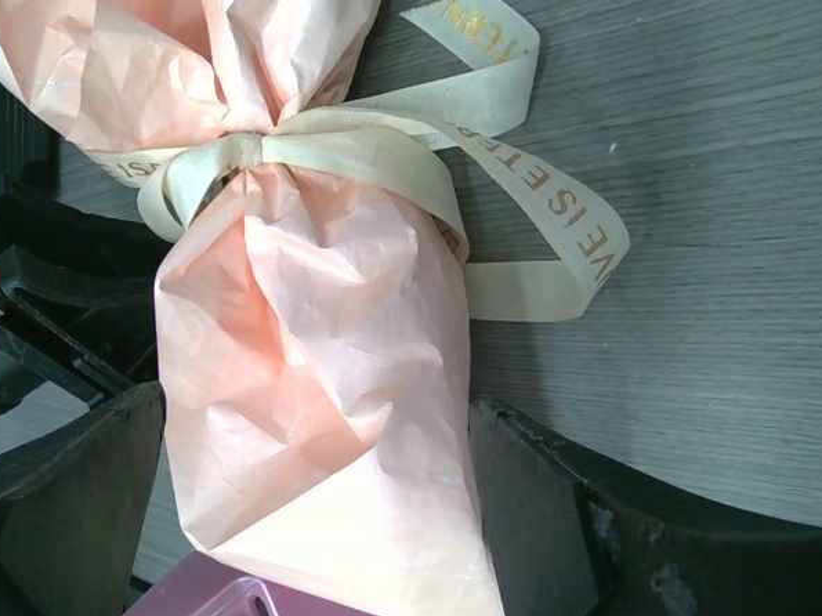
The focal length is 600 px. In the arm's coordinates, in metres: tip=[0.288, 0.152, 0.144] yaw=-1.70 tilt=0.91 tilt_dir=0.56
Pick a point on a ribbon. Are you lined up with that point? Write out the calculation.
Ribbon: at (368, 138)
Where the gripper would land if it went straight down: (517, 320)
Gap right in the picture ≈ -0.043 m
Gap up in the picture ≈ 0.071 m
Picture right, in the arm's axes = (cos(yaw), sin(yaw)) = (cos(-1.70), sin(-1.70)) = (-0.129, -0.992)
Picture up, in the arm's axes = (-sin(yaw), cos(yaw)) = (0.992, -0.129)
Move = gap right × picture right + gap up × picture up = -0.043 × (-0.129, -0.992) + 0.071 × (0.992, -0.129) = (0.076, 0.033) m
Goal = tip + move = (0.288, 0.152) + (0.076, 0.033) = (0.364, 0.185) m
Distance to move = √(0.076² + 0.033²) = 0.083 m
Lined up (within 0.02 m)? 0.083 ≥ 0.02, so no
